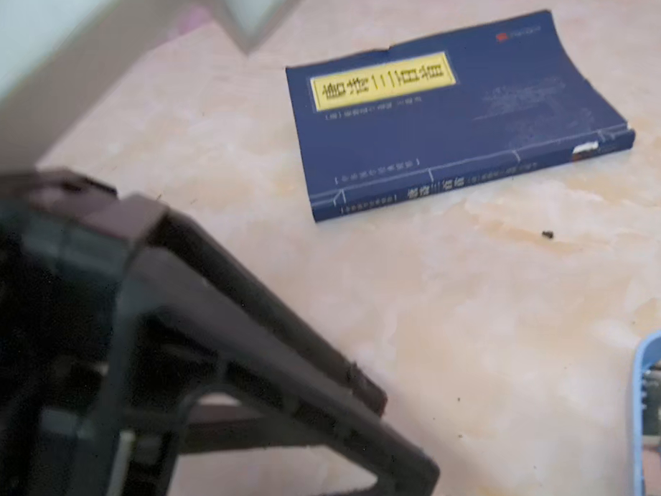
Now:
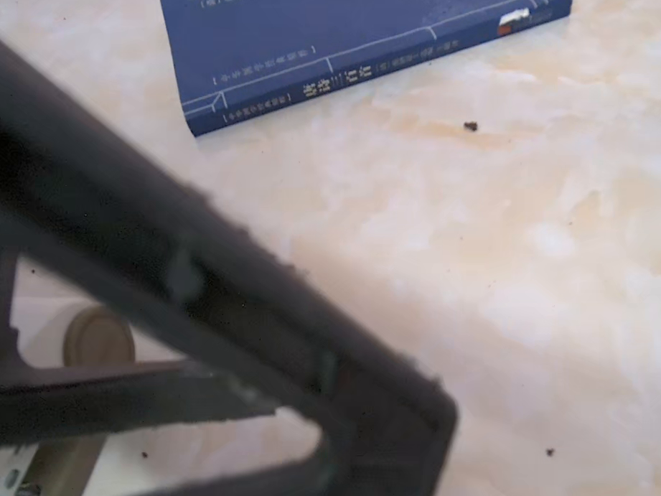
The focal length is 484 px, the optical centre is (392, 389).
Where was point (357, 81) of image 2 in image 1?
[451, 188]
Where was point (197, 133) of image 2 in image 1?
[318, 220]
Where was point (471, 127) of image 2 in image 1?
[548, 235]
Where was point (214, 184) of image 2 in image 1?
[330, 264]
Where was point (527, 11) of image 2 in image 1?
[596, 143]
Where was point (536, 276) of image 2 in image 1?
[604, 364]
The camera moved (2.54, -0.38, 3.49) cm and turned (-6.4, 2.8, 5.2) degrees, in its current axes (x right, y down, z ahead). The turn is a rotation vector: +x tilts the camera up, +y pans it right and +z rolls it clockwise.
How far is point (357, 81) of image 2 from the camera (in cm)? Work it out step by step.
Same point in image 1: (451, 188)
Lens distortion: small, but non-square pixels can throw off triangulation
Depth: about 22.2 cm
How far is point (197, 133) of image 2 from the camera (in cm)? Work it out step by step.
Same point in image 1: (318, 220)
Lens distortion: small, but non-square pixels can throw off triangulation
Depth: about 21.8 cm
